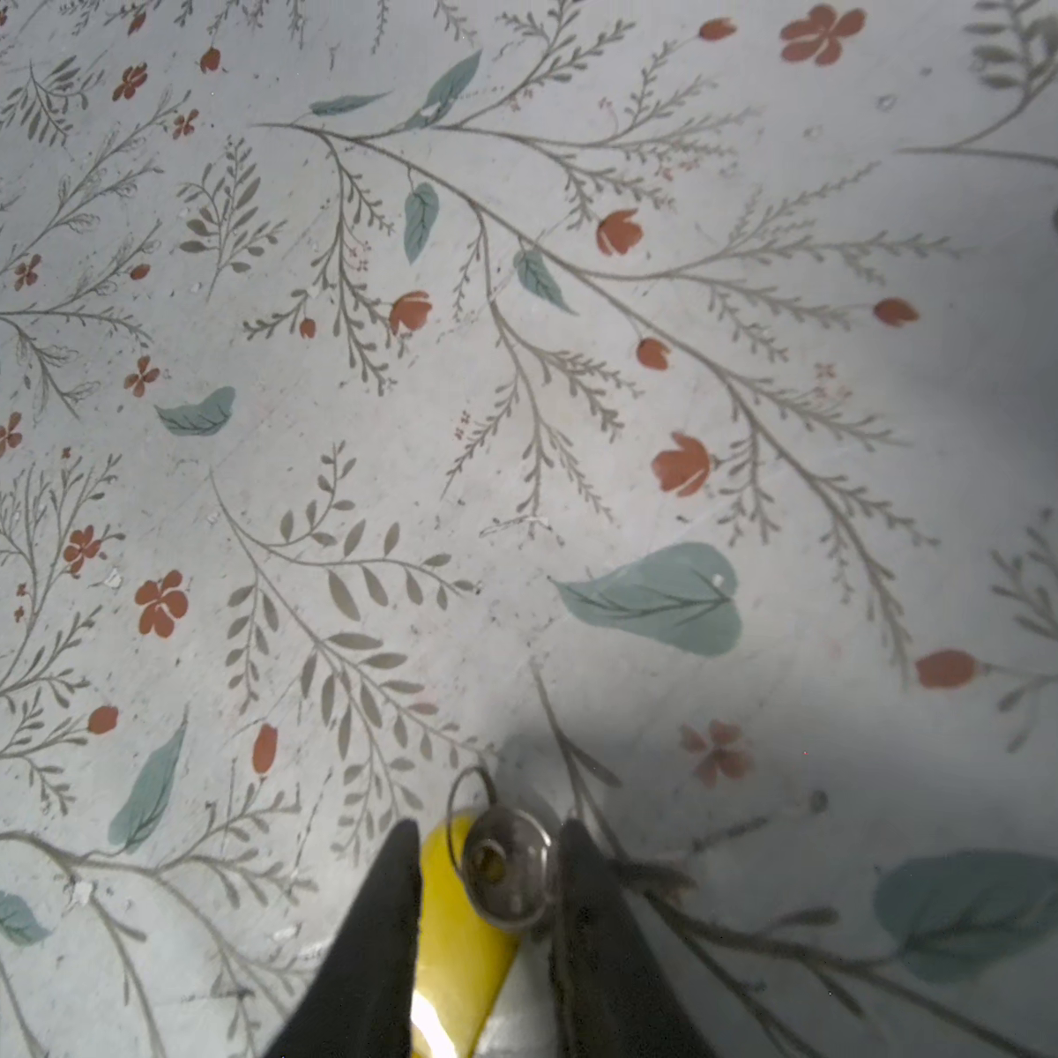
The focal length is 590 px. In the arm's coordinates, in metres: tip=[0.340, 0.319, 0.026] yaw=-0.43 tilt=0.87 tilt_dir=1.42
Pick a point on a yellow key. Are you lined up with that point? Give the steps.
Yellow key: pixel (451, 915)
Spot straight below the gripper: (498, 846)
Error right in the picture ~ -0.010 m
Error up in the picture ~ -0.011 m
Picture right, in the arm's axes = (cos(yaw), sin(yaw)) = (cos(-0.43), sin(-0.43)) = (0.909, -0.417)
Picture up, in the arm's axes = (-sin(yaw), cos(yaw)) = (0.417, 0.909)
Move = error right * picture right + error up * picture up = -0.010 * (0.909, -0.417) + (-0.011) * (0.417, 0.909) = (-0.014, -0.006) m
New position = tip + move = (0.340, 0.319) + (-0.014, -0.006) = (0.326, 0.313) m
Distance to move = sqrt((-0.014)**2 + (-0.006)**2) = 0.015 m
Lined up (within 0.02 m)? 0.015 < 0.02, so yes
